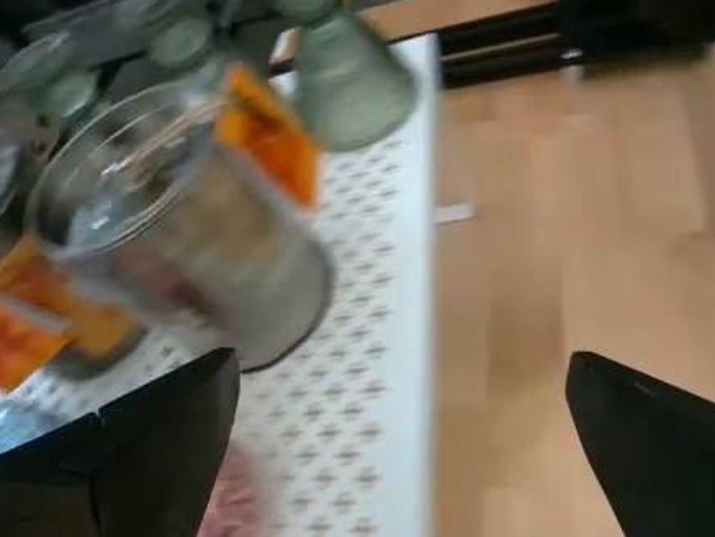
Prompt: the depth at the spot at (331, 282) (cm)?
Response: 23.5

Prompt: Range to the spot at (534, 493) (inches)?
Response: 11.8

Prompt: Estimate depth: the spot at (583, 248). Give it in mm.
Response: 378

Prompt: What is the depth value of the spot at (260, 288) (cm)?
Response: 19.5

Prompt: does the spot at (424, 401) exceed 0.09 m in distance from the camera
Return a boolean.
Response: True

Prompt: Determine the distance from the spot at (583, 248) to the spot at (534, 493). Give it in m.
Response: 0.173

